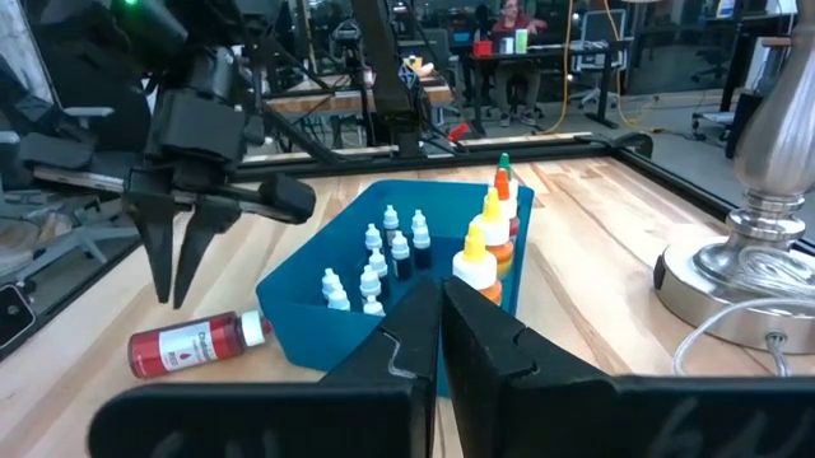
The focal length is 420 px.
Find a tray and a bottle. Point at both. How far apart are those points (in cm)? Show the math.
Tray: at (321, 331), depth ≈ 29.2 cm
Bottle: at (168, 349), depth ≈ 31.4 cm
Difference in the image plane ≈ 12.3 cm
Depth difference = 31.4 - 29.2 = 2.2 cm
Distance = √(difference in the image plane² + depth difference²) = √(12.3² + 2.2²) = 12.5 cm
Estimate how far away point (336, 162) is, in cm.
72.4
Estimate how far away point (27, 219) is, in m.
1.92
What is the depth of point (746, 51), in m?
3.08
